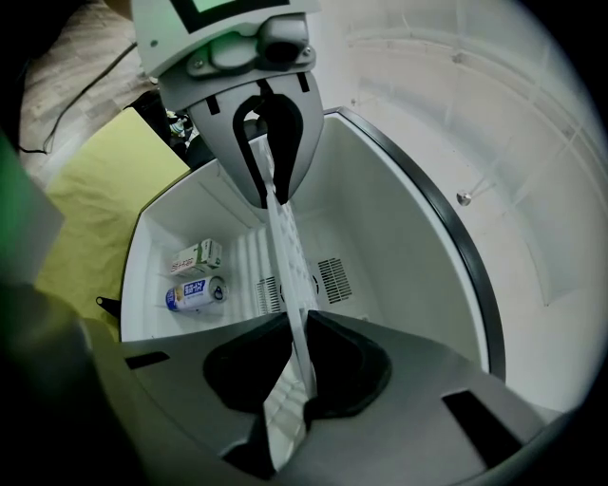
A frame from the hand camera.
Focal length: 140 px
What is the Euclidean distance between point column 376, row 149 and the can at column 192, row 295?
12.8in
Which one is closer to the lens, point column 218, row 232 or the can at column 192, row 295, in this image?
the can at column 192, row 295
Work out how far point column 246, row 280 is from the camera's viewpoint.
12.6in
is the small carton at column 196, row 255 further away than 6in from cam
yes
Could you estimate how far point column 376, row 149 is from the camera?
4.7in
Along the camera's viewing axis, how much farther is point column 380, row 318 than point column 380, row 173?
3.9in
